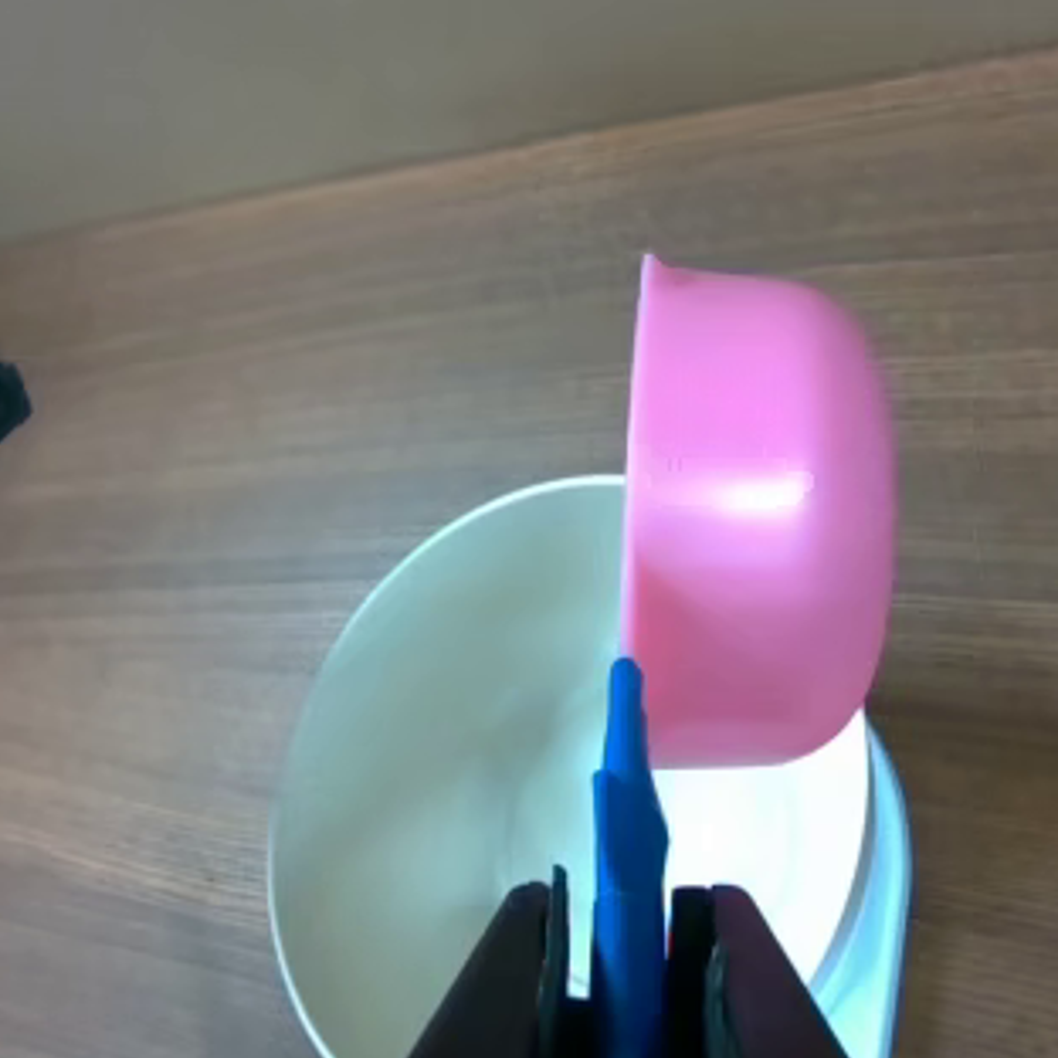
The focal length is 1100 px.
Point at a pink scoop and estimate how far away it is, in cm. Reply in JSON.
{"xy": [757, 442], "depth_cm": 12.9}
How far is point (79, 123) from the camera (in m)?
0.619
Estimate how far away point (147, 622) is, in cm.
52.6
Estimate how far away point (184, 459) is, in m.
0.567
